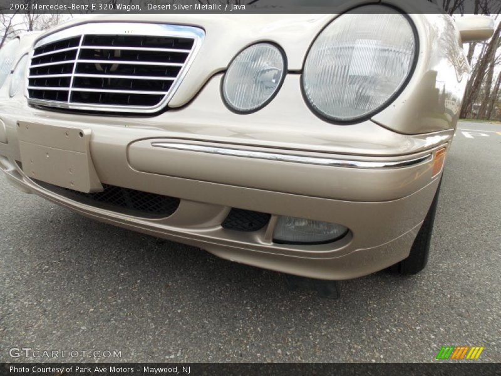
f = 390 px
So how far away from us is the grille surround in this picture? Use a full sentence.
Answer:
By my estimate, the grille surround is 38.2 inches from the camera.
Find the distance between the point at (x=396, y=89) and the camera. Use a full sentence.
Answer:
Along the camera's viewing axis, the point at (x=396, y=89) is 29.9 inches out.
Distance of the chrome strip on bumper from the lens? Use a full sentence.
Answer:
From the viewpoint of this photo, the chrome strip on bumper is 29.5 inches away.
Which lies at a shorter distance from the camera: the headlight housing near (x=360, y=63) or the black mesh grille near (x=122, y=200)? Use a full sentence.
Answer:
Depth-wise, of the headlight housing near (x=360, y=63) and the black mesh grille near (x=122, y=200), the nearer is the headlight housing.
Find the depth of the fog lamp lens near (x=307, y=231). Use a full sentence.
Answer:
From the viewpoint of this photo, the fog lamp lens near (x=307, y=231) is 33.0 inches away.
What's the distance between the fog lamp lens near (x=307, y=231) and the black mesh grille near (x=122, y=200)? Use a full sentence.
Answer:
The distance separating the fog lamp lens near (x=307, y=231) and the black mesh grille near (x=122, y=200) is roughly 19.7 inches.
how far apart the headlight housing near (x=360, y=63) and the chrome strip on bumper near (x=292, y=157)
Use a full sentence.
Answer:
The headlight housing near (x=360, y=63) and the chrome strip on bumper near (x=292, y=157) are 9.4 inches apart.
Estimate how far from the lens the point at (x=260, y=165) is. Tell me briefly.
Answer:
The depth at the point at (x=260, y=165) is 30.1 inches.
